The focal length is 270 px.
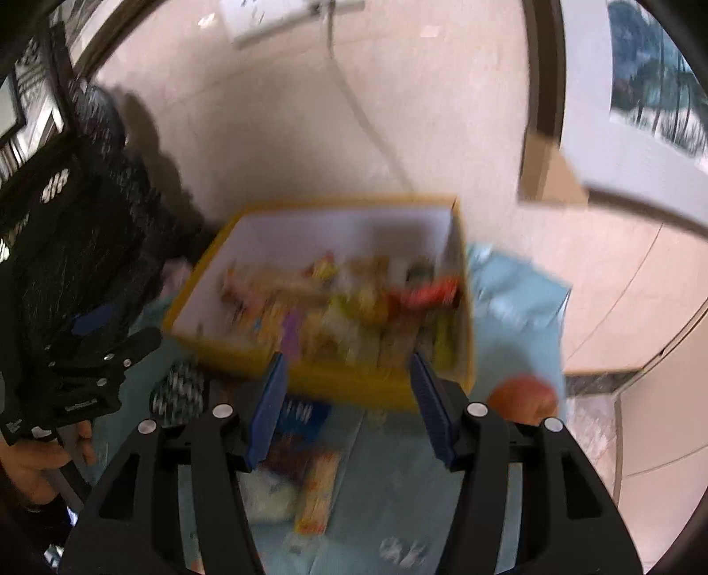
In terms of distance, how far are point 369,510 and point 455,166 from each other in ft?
1.360

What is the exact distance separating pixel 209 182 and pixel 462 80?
0.430 metres

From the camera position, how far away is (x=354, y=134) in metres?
0.309

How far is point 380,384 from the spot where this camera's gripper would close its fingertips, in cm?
7.9

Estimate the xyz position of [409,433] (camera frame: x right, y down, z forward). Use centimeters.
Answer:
(6.2, 15.4, 25.8)

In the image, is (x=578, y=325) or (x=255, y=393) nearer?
(x=255, y=393)

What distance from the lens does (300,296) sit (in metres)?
0.311

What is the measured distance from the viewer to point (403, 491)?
0.716 feet

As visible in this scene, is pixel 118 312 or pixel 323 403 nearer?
pixel 323 403

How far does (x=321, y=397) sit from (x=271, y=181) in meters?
0.325

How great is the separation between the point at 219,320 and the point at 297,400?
170 mm

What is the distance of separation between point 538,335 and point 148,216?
26.36 inches

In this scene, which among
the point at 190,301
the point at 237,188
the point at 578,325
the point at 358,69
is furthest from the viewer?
the point at 578,325

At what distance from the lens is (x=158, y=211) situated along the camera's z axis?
14.99 inches

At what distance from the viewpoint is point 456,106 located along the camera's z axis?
247 mm

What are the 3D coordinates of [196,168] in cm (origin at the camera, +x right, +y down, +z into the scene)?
(-27.8, -21.7, 39.4)

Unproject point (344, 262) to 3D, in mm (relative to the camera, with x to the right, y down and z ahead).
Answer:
(-11, -42, 423)

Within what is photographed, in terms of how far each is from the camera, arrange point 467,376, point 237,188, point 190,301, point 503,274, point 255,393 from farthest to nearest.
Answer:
point 237,188
point 503,274
point 190,301
point 467,376
point 255,393

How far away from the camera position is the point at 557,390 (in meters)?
0.242

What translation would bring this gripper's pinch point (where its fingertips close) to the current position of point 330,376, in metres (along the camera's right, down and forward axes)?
(-0.018, 0.032, 0.078)

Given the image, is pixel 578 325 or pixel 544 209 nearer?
pixel 544 209

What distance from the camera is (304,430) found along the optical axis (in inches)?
9.90

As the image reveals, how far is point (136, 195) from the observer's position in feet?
1.170

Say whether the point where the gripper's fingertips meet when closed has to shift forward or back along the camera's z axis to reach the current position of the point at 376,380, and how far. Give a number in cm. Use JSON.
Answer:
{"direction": "forward", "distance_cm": 6.2}

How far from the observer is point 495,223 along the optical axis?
0.359m

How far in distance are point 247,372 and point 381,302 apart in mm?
170

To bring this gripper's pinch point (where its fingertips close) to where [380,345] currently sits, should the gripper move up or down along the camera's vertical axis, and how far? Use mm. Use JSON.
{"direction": "down", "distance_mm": 26}
